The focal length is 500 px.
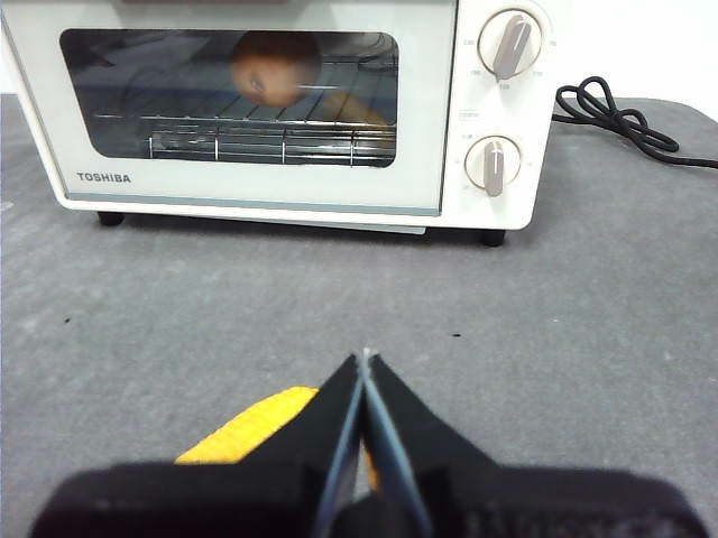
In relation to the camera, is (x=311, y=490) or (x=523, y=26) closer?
(x=311, y=490)

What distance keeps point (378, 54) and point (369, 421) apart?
10.28 inches

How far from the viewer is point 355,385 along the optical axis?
0.357 feet

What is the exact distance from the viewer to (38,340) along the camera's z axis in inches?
12.14

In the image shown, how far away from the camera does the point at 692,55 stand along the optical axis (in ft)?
2.312

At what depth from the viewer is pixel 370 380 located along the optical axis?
0.112m

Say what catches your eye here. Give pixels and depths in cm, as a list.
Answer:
- potato (272, 66): 32.6 cm
- dark grey table (583, 325): 32.3 cm
- oven (281, 186): 37.1 cm

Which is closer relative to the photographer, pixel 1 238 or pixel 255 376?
pixel 255 376

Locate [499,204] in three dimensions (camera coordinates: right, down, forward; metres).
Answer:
(0.093, -0.044, 0.357)

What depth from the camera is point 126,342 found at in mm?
307

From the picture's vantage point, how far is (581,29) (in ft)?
2.283

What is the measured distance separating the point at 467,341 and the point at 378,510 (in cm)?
21.5

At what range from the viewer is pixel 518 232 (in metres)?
0.420

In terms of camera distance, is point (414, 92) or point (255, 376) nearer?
point (255, 376)

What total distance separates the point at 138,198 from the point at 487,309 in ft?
0.890

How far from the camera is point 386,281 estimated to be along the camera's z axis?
361mm

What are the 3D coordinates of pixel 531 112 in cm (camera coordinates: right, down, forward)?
(10.3, -9.7, 31.9)

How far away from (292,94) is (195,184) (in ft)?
0.337
